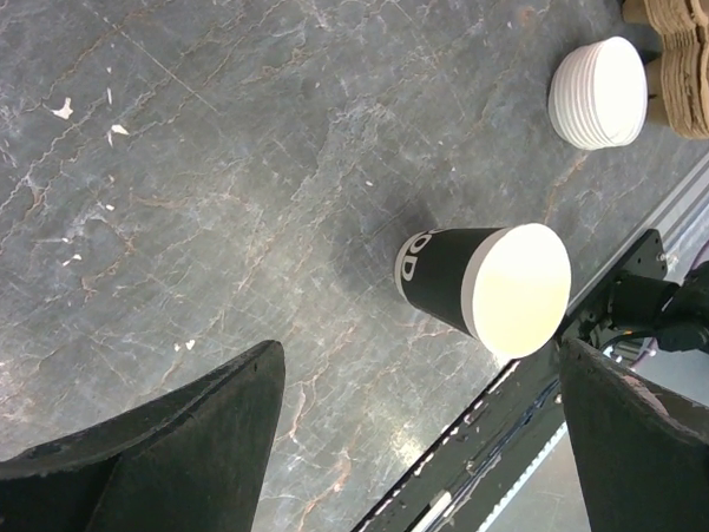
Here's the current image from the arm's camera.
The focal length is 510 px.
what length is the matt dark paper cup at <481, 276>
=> Measured along its longest side, the matt dark paper cup at <481, 276> is about 4.7 in.
